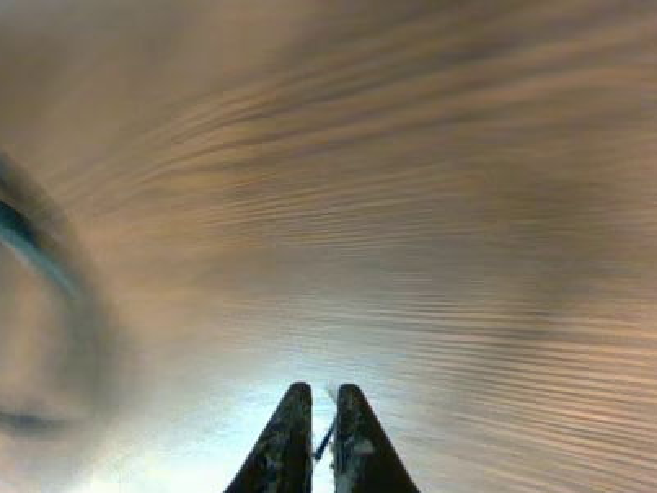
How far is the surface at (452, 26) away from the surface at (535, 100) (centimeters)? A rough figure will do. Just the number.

4

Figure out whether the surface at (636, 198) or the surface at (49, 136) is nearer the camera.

surface at (636, 198)

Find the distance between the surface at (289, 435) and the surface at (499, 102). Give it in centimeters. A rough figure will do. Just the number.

13

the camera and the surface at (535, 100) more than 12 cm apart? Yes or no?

yes

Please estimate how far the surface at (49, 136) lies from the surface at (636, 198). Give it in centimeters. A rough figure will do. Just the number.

45

